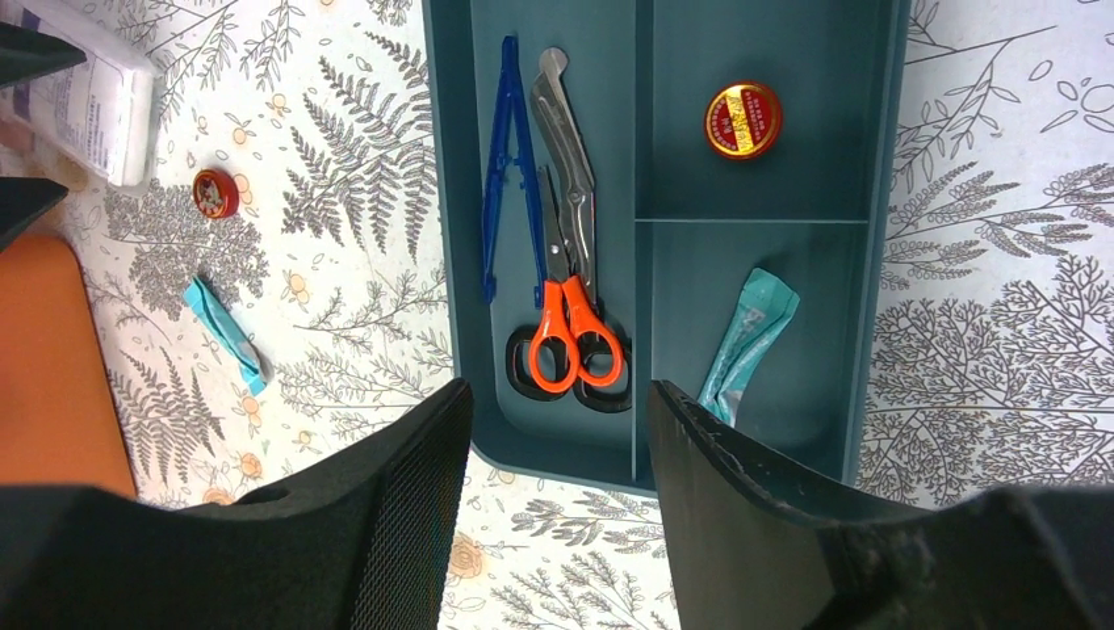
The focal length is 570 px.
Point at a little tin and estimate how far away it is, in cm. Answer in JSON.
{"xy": [742, 120], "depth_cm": 19.2}
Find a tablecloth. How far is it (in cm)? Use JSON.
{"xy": [999, 341], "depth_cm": 18.9}
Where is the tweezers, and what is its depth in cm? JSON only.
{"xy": [503, 158], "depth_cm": 23.3}
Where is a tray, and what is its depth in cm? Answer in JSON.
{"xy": [815, 171], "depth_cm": 19.4}
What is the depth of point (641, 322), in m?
0.22
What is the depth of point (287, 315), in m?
0.31
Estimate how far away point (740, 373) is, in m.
0.21
